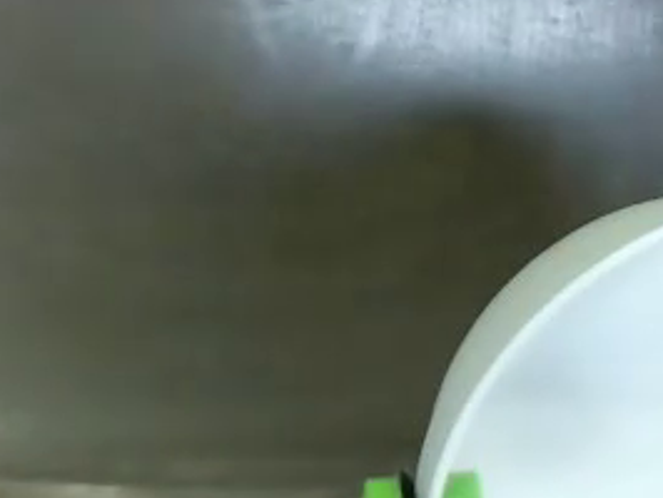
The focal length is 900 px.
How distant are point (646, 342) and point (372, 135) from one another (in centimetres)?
10.0

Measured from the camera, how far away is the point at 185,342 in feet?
0.777

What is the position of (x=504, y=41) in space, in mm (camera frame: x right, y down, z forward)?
(45, -53, 226)

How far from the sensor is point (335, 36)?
0.217 metres

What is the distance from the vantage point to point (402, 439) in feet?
0.856

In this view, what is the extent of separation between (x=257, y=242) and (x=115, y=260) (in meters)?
0.037

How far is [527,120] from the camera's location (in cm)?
23.6

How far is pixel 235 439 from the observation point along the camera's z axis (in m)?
0.249

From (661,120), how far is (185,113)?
0.437ft

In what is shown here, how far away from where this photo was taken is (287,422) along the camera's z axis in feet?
0.824

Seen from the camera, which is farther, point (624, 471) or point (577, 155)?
point (577, 155)

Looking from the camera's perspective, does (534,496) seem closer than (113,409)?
Yes

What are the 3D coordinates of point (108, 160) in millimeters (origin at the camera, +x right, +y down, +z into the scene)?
(-55, -21, 216)

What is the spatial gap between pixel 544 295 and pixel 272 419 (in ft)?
0.448

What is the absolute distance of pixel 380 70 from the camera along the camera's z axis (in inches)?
8.74

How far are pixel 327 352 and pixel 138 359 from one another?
5.1 centimetres

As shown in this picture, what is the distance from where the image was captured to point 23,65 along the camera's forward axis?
0.665 ft

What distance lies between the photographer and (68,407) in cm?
23.5

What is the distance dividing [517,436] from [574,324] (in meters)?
0.024

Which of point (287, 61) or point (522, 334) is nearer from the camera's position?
point (522, 334)

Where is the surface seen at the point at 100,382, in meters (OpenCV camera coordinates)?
(-0.062, 0.036, 0.235)
